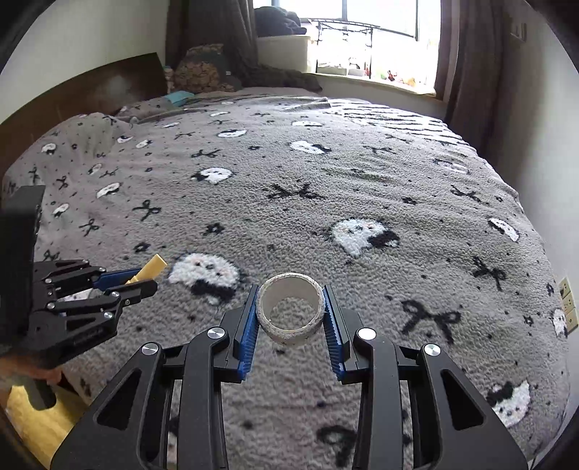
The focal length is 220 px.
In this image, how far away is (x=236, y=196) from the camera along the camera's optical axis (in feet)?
1.194

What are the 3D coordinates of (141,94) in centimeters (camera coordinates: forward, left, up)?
(106.4, 103.0, 100.1)

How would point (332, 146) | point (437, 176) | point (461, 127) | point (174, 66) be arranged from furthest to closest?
point (174, 66) > point (461, 127) > point (332, 146) > point (437, 176)

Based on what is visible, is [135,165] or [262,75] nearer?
[135,165]

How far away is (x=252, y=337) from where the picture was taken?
8.8 cm

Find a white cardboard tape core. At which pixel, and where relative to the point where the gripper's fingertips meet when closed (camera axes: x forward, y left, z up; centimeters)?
(289, 307), offset (9.4, 0.0, -3.6)

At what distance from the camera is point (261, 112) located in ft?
2.503

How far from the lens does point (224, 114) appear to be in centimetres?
78.0

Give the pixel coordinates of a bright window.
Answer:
[376,39]

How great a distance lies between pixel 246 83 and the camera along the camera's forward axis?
4.310 feet

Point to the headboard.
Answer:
(72, 94)

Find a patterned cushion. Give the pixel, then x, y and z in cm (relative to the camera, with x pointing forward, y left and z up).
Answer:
(202, 68), at (117.3, 61.7, 121.5)

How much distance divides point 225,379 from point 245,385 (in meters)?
0.131

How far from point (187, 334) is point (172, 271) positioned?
0.092 meters

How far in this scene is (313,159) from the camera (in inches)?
17.73

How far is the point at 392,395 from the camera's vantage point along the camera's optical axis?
0.144 ft

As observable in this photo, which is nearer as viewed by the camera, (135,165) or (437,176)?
(437,176)

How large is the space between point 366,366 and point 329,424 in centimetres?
13.5

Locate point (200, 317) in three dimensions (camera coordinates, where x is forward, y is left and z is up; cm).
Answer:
(21.4, 9.4, -8.5)

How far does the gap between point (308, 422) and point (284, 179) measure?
14.60 inches

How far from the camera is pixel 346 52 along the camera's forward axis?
1.431 metres
